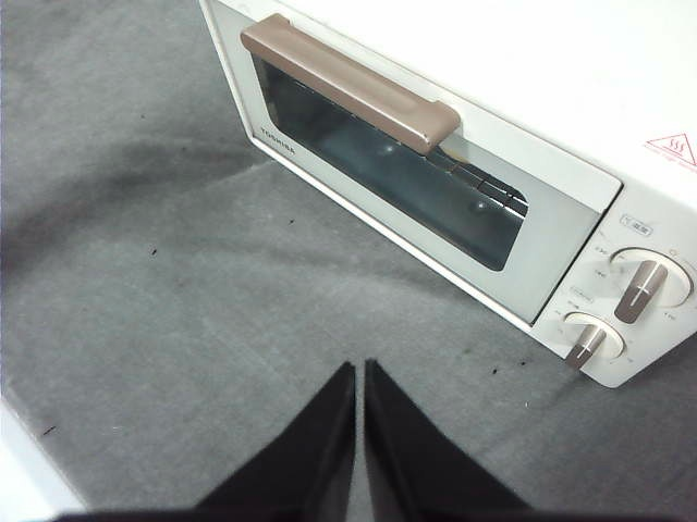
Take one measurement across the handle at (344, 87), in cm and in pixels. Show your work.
Physical size ≈ 2.5 cm
Opposite edges: (336, 102), (359, 63)
Size in pixels = √((359 - 336)² + (102 - 63)²) = 45 px
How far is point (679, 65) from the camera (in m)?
0.23
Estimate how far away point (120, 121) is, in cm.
52.6
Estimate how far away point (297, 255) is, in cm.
43.0
